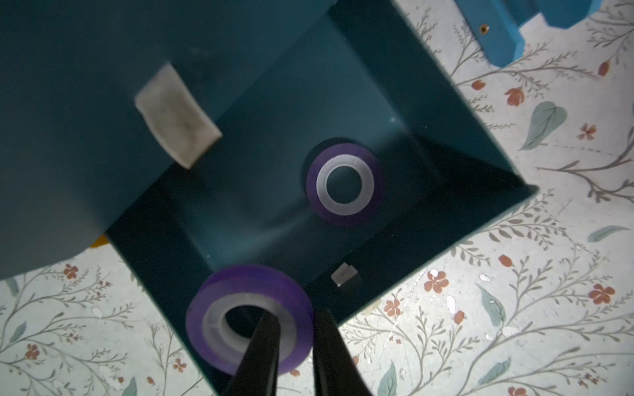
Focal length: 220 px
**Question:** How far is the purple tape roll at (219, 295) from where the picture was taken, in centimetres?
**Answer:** 8.5 centimetres

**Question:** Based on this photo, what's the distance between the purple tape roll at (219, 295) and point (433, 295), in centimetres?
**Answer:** 15.0 centimetres

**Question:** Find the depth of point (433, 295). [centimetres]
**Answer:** 15.9 centimetres

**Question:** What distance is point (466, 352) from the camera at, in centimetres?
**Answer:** 15.8 centimetres

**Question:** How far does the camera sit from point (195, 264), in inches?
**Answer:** 6.5 inches

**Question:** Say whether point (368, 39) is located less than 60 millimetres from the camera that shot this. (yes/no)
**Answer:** no

